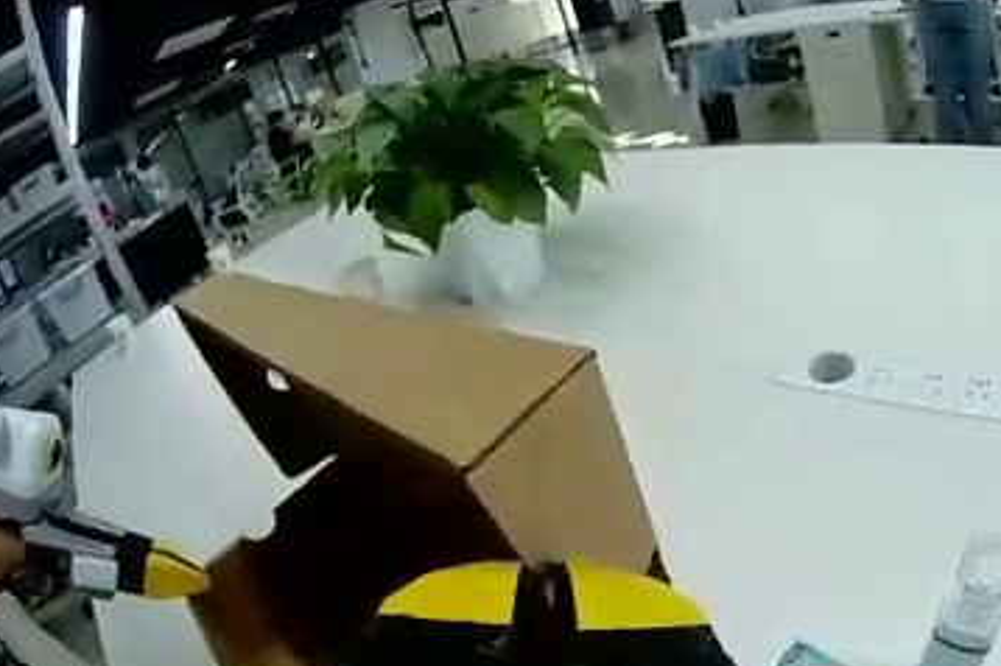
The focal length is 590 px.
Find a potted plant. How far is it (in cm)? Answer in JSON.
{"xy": [457, 155], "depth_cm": 65.3}
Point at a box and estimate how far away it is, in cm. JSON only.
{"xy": [471, 440], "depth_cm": 9.8}
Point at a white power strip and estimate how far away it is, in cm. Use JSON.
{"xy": [831, 376], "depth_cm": 43.6}
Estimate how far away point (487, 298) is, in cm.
76.4
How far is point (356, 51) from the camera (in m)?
5.43
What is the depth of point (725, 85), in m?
3.84
